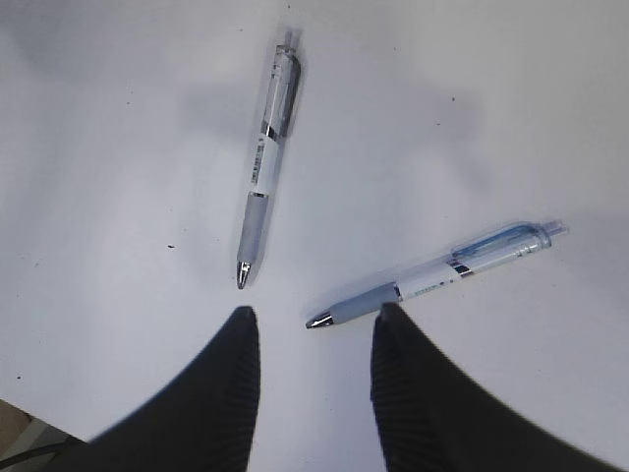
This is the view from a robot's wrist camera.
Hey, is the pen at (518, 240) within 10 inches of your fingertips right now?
Yes
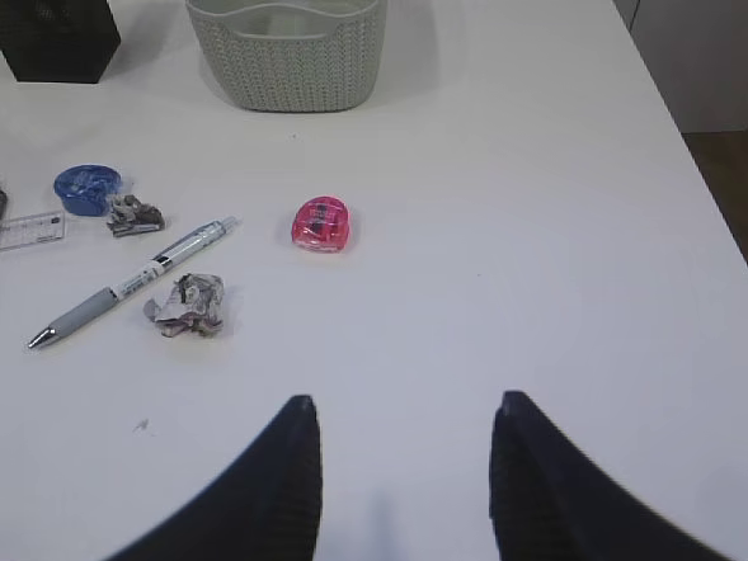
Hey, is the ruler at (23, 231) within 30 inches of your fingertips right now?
Yes
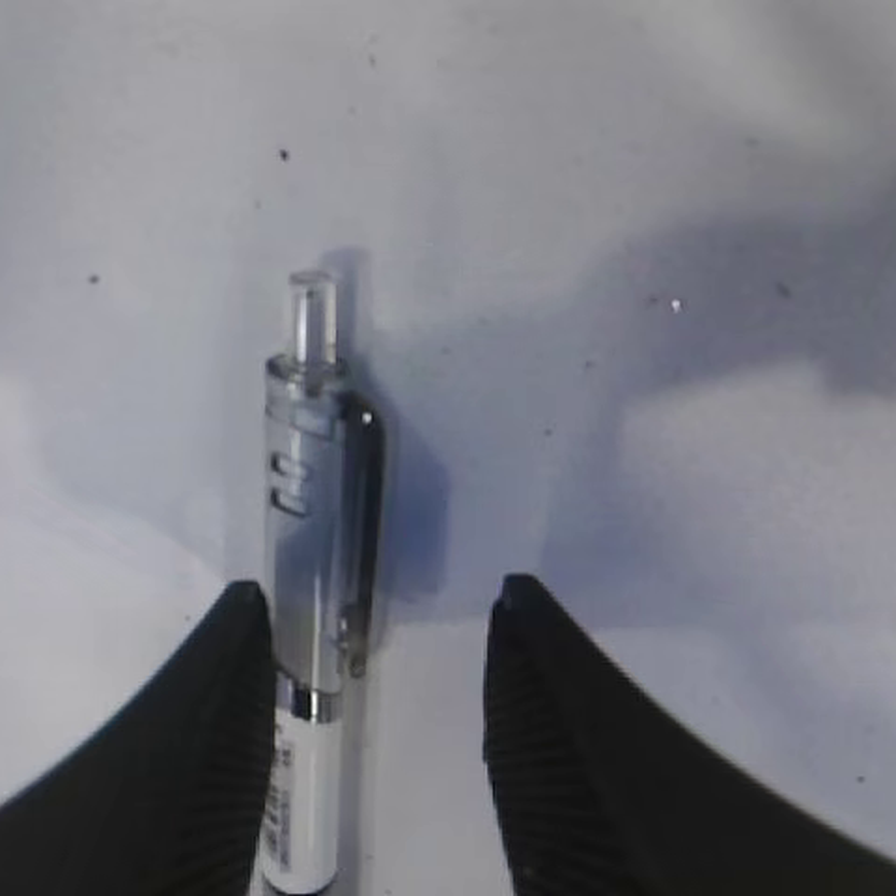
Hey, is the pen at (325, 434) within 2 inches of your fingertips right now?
Yes
